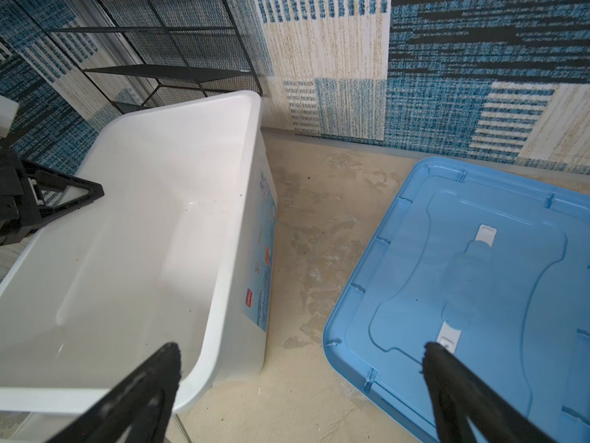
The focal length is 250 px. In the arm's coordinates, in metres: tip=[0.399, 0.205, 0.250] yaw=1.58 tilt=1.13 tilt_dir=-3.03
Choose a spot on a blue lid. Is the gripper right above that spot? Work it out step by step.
Blue lid: at (507, 287)
Spot straight below the gripper: (347, 400)
Error right in the picture ~ 0.199 m
Error up in the picture ~ 0.096 m
Picture right, in the arm's axes = (cos(yaw), sin(yaw)) = (cos(1.58), sin(1.58)) = (-0.009, 1.000)
Picture up, in the arm's axes = (-sin(yaw), cos(yaw)) = (-1.000, -0.009)
Move = error right * picture right + error up * picture up = 0.199 * (-0.009, 1.000) + 0.096 * (-1.000, -0.009) = (-0.098, 0.198) m
Target = tip + move = (0.399, 0.205) + (-0.098, 0.198) = (0.301, 0.403) m
Length of the move = sqrt((-0.098)**2 + 0.198**2) = 0.221 m
Lined up (within 0.02 m)? 0.221 >= 0.02, so no
